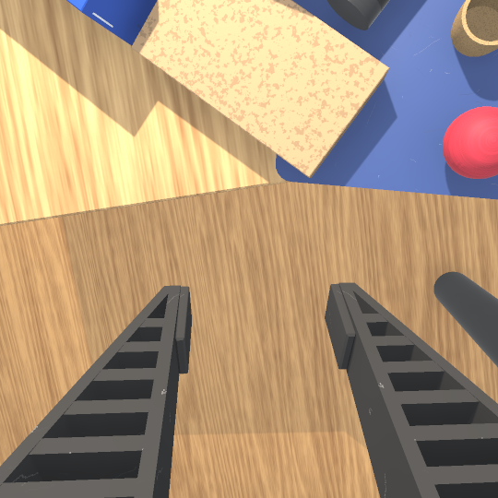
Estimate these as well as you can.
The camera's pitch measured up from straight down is 14°.
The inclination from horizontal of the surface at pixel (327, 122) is 0°.
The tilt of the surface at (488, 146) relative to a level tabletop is 11°.
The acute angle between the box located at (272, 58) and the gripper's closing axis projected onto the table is 36°.
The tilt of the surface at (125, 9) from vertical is 0°.
